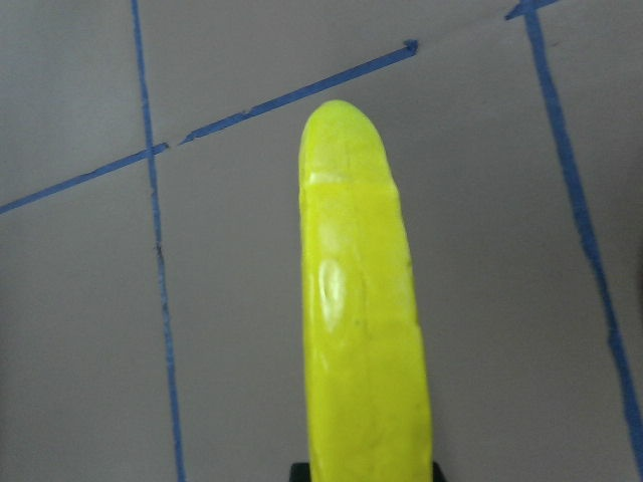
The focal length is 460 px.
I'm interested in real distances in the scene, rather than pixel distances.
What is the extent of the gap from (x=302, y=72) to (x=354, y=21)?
6.4 centimetres

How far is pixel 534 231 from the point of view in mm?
340

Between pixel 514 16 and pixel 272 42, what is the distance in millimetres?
222

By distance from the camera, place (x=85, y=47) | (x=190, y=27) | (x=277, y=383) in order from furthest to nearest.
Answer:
(x=85, y=47) > (x=190, y=27) > (x=277, y=383)

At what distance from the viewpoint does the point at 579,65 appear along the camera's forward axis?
0.336 metres

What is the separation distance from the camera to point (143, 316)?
0.501 meters

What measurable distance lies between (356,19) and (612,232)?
276 millimetres

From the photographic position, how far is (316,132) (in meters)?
0.155

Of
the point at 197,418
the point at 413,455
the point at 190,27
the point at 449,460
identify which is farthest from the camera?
the point at 190,27

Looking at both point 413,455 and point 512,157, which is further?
point 512,157

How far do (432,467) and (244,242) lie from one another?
342 mm

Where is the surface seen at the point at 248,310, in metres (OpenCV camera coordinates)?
(-0.071, 0.068, 0.443)

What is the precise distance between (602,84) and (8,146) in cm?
70.4

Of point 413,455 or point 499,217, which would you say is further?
point 499,217

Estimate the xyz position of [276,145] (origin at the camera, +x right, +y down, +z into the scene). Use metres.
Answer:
(-0.044, -0.090, 0.445)

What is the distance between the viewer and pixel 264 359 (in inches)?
16.95

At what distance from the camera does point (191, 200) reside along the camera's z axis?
486mm

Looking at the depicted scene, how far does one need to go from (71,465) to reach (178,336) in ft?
0.715

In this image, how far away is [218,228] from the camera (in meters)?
0.467

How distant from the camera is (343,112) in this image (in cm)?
15.9

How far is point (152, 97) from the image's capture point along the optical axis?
1.719 feet

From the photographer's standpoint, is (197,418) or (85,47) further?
(85,47)

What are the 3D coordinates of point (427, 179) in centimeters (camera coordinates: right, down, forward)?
(8.5, -4.9, 37.8)
